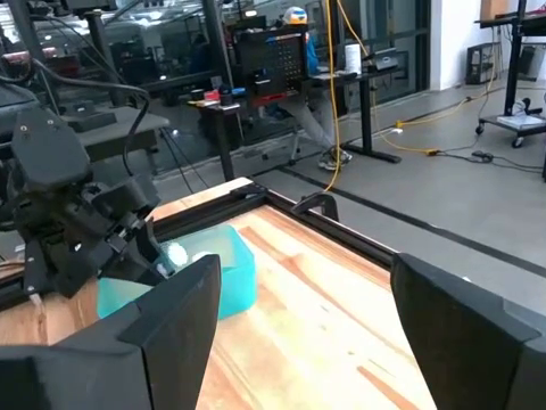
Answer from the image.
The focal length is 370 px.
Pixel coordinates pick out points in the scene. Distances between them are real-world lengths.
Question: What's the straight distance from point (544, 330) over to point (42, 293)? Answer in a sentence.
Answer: Point (42, 293) lies at a distance from point (544, 330) of about 0.63 m.

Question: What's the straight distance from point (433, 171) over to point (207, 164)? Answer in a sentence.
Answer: Point (207, 164) lies at a distance from point (433, 171) of about 2.06 m.

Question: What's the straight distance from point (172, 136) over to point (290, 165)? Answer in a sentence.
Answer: Point (290, 165) lies at a distance from point (172, 136) of about 1.15 m.

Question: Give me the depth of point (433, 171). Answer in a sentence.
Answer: From the look of it, point (433, 171) is 2.81 m from the camera.

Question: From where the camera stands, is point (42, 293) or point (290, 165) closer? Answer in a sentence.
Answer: In the comparison between point (42, 293) and point (290, 165), the closer to the camera is point (42, 293).

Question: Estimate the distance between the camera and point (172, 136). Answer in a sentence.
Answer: The range from the camera to point (172, 136) is 3.47 m.

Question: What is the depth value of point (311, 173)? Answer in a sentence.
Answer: Along the camera's viewing axis, point (311, 173) is 3.19 m out.

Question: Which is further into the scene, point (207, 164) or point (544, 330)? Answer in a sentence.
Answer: Between point (207, 164) and point (544, 330), the greater distance from the camera belongs to point (207, 164).

